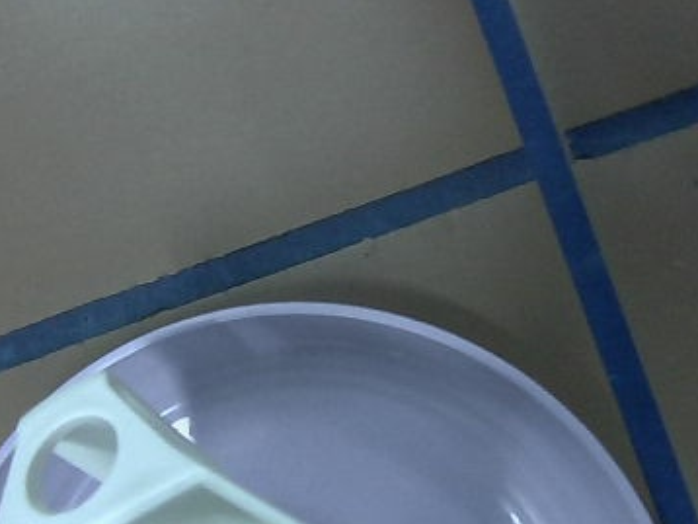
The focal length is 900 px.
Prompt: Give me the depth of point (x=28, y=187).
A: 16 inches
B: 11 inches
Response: B

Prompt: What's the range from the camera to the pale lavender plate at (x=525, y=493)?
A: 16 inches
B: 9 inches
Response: B

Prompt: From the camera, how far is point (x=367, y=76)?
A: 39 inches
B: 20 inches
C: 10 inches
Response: C

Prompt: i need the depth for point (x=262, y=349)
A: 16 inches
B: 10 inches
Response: B

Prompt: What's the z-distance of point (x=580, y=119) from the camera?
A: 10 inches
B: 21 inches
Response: A

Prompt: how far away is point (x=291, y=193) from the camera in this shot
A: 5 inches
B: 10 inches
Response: B

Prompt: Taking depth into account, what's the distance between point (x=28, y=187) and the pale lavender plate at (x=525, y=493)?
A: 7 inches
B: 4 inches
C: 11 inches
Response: A

